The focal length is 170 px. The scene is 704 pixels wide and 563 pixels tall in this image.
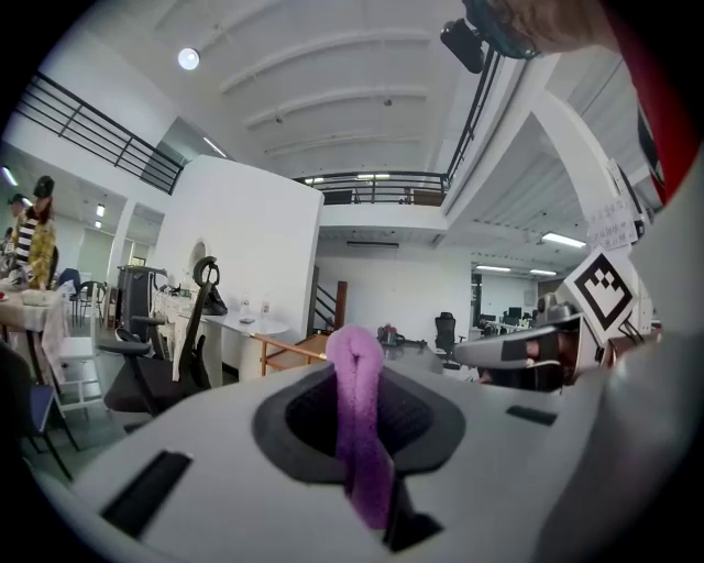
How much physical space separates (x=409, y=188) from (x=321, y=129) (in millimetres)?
3604

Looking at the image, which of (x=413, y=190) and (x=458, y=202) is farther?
(x=413, y=190)

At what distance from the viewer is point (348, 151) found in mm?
4791

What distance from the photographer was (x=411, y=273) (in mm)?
3858

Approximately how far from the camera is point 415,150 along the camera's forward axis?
13.987 feet

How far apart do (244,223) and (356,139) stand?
15.976ft

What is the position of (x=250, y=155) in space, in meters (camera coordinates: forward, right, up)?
(4.220, -3.453, 4.275)

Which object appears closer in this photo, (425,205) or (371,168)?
(425,205)

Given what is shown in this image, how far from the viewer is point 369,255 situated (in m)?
4.13

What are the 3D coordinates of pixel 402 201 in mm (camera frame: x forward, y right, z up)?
(2939, 937, 1562)

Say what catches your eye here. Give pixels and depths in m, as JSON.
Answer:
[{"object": "mezzanine railing", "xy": [374, 188], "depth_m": 3.027}]

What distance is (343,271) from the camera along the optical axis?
4218mm

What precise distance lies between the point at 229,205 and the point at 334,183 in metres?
2.36

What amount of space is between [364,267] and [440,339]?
7.976 ft

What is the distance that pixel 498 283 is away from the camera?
14.286 feet

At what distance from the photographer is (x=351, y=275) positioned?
4.16 m

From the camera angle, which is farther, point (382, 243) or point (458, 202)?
point (382, 243)

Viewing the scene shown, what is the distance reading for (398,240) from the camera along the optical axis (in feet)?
12.98
